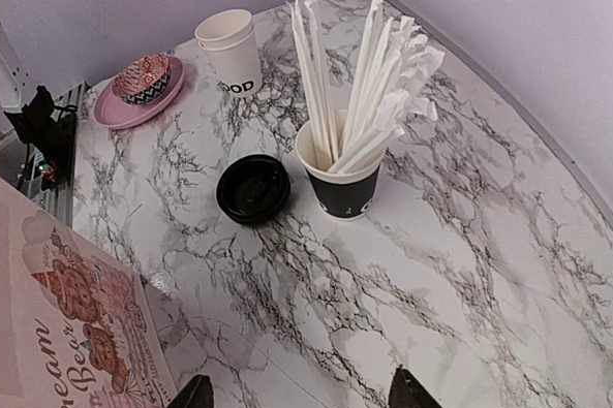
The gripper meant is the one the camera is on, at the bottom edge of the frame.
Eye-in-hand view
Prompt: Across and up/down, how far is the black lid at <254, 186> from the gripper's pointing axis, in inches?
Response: left 2.1 and down 3.1

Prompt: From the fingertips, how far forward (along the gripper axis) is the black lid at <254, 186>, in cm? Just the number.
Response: 35.4

